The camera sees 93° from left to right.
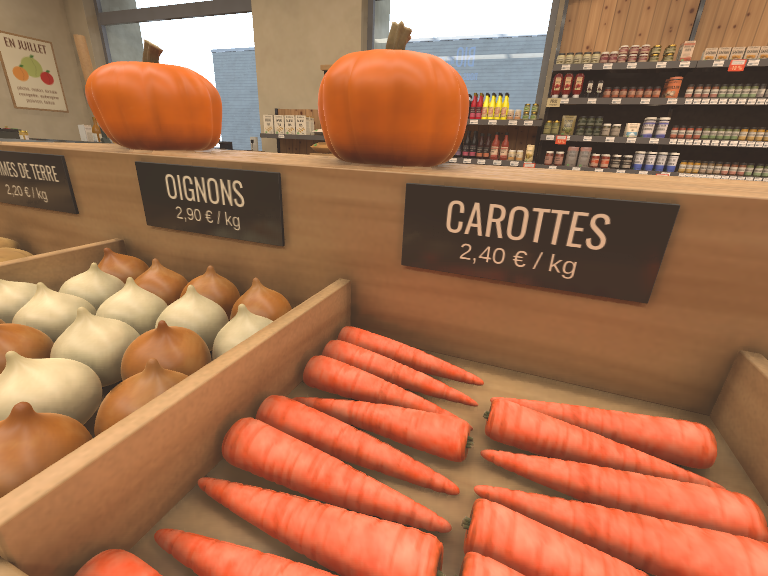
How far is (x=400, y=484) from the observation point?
0.268 metres

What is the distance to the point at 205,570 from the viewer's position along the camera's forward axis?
0.650 feet

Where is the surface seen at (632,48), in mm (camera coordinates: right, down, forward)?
(1951, -1880, 2873)

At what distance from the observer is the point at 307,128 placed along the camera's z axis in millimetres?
4096

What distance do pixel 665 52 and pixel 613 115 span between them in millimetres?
535

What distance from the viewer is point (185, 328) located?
0.358 metres

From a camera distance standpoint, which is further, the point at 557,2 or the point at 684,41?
the point at 557,2

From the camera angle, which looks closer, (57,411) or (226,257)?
(57,411)

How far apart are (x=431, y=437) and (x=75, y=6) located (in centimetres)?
769.0

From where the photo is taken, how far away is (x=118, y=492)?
20.4 cm

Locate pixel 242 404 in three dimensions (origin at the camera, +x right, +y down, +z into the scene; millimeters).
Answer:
(-113, 93, 293)

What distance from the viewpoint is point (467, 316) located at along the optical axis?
16.14 inches

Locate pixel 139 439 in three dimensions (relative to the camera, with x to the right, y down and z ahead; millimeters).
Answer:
(-141, 87, 211)

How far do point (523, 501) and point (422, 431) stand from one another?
0.267 ft

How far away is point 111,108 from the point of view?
0.579m

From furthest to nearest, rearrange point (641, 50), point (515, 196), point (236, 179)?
point (641, 50)
point (236, 179)
point (515, 196)

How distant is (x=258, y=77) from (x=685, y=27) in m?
4.280

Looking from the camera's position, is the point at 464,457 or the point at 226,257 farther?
the point at 226,257

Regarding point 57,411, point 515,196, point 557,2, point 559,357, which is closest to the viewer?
point 57,411

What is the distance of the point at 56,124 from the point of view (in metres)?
5.355

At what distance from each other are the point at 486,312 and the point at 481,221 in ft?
0.330

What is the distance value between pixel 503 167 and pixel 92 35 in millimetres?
7247

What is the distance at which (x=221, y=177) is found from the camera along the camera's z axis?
0.465 metres
